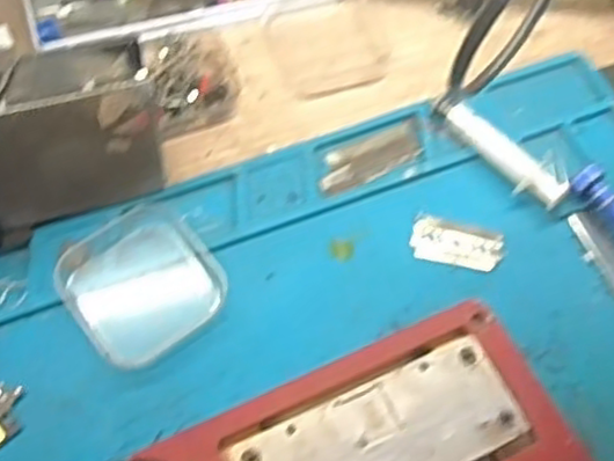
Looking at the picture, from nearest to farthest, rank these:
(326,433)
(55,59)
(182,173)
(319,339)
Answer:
(326,433)
(55,59)
(319,339)
(182,173)

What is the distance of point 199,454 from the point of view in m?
0.273

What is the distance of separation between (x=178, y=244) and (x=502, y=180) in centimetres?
16.4

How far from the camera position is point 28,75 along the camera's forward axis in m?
0.308

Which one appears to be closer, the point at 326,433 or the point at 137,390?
the point at 326,433

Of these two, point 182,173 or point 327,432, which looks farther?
point 182,173

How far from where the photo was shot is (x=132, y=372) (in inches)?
13.30

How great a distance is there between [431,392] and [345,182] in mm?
139

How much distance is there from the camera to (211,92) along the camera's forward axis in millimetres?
413

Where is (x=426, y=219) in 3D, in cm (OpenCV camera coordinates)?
(5.8, -0.5, 38.5)

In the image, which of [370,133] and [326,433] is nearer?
[326,433]

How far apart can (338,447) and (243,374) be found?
8.8 centimetres

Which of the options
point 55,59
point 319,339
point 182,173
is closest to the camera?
point 55,59

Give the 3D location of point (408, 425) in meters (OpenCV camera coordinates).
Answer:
(0.036, 0.069, 0.279)

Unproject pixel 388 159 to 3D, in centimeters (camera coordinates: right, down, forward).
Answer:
(4.1, -3.6, 40.0)

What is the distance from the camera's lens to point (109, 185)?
0.370 metres

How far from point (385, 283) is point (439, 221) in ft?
0.139

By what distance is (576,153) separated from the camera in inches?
16.02

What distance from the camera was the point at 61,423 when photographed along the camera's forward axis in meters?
0.326

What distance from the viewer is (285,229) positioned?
37.7 centimetres

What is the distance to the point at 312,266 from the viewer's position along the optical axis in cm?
37.1

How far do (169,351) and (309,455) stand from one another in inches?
3.97

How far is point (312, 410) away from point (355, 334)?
8.6 centimetres
